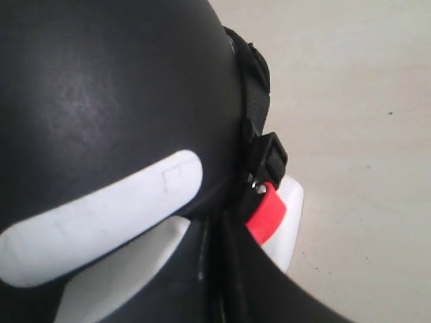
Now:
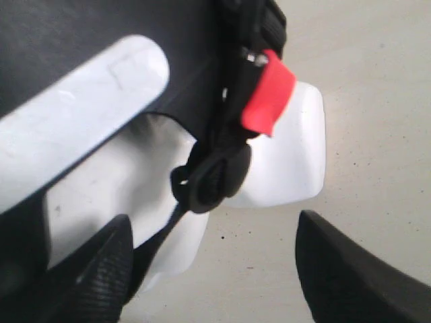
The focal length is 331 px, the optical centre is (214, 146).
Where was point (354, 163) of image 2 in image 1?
[316, 268]
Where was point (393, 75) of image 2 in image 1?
[371, 197]
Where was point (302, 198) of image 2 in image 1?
hidden
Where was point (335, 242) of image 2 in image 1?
on the gripper
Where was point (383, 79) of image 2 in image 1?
[361, 198]
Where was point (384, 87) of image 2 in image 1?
[361, 206]
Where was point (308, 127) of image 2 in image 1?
[286, 224]
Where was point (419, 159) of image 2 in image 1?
[376, 285]
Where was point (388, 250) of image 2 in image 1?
out of view
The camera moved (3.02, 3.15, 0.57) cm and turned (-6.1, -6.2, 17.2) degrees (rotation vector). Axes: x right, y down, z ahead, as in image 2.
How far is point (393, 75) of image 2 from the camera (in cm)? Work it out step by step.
Same point in image 1: (371, 197)
Lens distortion: small
Corrected for the turn = (371, 197) rotated by (6.1, 6.2, -17.2) degrees = (420, 107)
Disparity in y = 107 - 75 = 32 px
Pixels from centre = 107 - 146 = -39 px
Depth = (focal length * move down - pixels from centre * move ahead) / disparity = (331 * 3.15 - (-39) * 0.57) / 32 = (1042.65 - (-22.23)) / 32 = 1064.88 / 32 = 33.3 cm
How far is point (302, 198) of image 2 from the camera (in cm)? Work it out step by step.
Same point in image 1: hidden, so can't triangulate
Depth ≈ 34.0 cm
